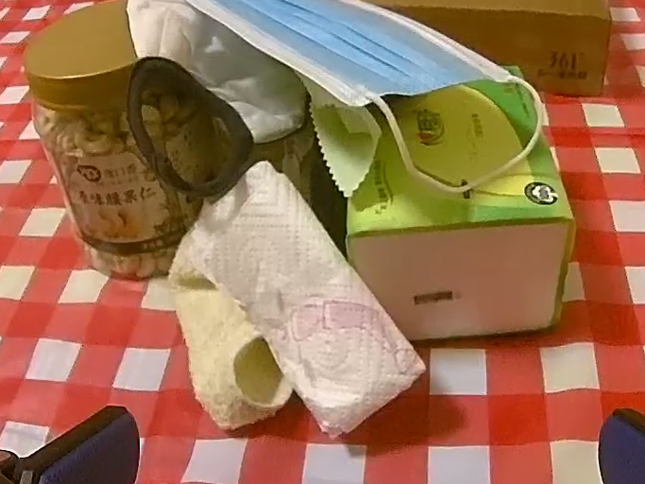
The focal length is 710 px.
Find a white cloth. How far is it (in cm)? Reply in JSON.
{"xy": [258, 245], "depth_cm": 31.4}
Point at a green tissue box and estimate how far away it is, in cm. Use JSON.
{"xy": [478, 262], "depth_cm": 30.9}
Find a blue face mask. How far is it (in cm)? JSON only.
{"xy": [363, 53], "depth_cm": 29.6}
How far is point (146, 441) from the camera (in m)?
0.32
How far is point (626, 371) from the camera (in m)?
0.33
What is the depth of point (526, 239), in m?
0.30
